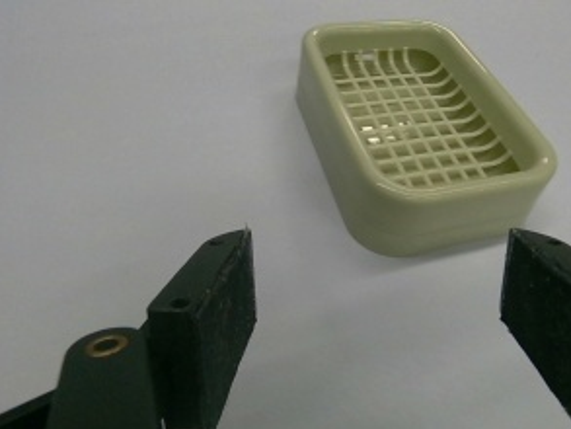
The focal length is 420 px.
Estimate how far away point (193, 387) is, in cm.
6.9
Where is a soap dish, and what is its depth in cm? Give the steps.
Position in the image: (437, 156)
Edges: (322, 165), (505, 93)
Span in the image = √((505 - 322)² + (165 - 93)²) = 197 px
True span ≈ 8.9 cm
Depth = focal length · true span / span in the image = 420 · 8.9 / 197 = 19.0 cm
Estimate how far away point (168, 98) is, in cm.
21.8
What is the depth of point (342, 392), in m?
0.14
